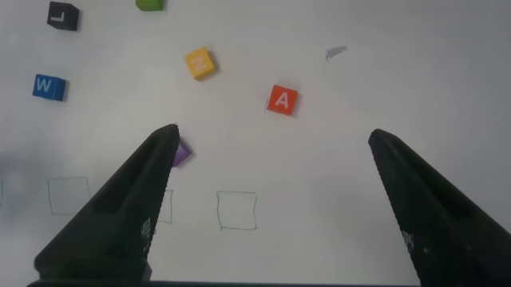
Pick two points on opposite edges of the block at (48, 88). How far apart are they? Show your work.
Physical size ≈ 2.8 cm
Edge pixels: (47, 98), (51, 77)
Apparent size = √((51 - 47)² + (98 - 77)²) = 21 px
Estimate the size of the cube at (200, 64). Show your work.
Physical size ≈ 3.4 cm
Edge pixels: (194, 51), (205, 75)
Apparent size = √((205 - 194)² + (75 - 51)²) = 26 px
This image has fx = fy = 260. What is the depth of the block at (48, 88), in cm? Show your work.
Depth = focal length × physical size / apparent size = 260 × 2.8 / 21 = 34.7 cm
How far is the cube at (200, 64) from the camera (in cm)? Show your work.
Depth = focal length × physical size / apparent size = 260 × 3.4 / 26 = 34.0 cm
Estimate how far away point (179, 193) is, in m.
0.336
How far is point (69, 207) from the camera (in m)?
0.346
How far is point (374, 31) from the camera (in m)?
0.319
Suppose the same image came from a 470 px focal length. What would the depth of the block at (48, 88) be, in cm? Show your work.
Depth = focal length × physical size / apparent size = 470 × 2.8 / 21 = 62.7 cm
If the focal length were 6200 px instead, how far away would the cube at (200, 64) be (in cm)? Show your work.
Depth = focal length × physical size / apparent size = 6200 × 3.4 / 26 = 810.8 cm
